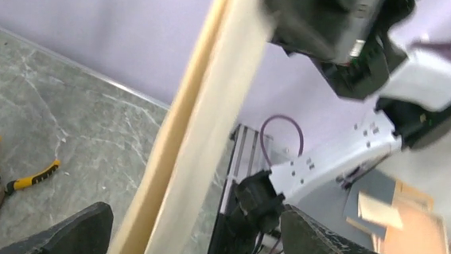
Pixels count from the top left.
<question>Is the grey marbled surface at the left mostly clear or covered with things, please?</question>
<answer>Mostly clear.</answer>
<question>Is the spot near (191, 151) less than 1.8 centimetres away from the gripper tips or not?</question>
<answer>no</answer>
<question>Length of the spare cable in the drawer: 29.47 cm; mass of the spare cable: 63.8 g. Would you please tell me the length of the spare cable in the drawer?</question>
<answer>29.47 cm</answer>
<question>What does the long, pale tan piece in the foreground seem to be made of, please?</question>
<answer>It seems to be made of wood or a wood-like board.</answer>
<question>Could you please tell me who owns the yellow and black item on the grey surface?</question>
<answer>The photo can't show that.</answer>
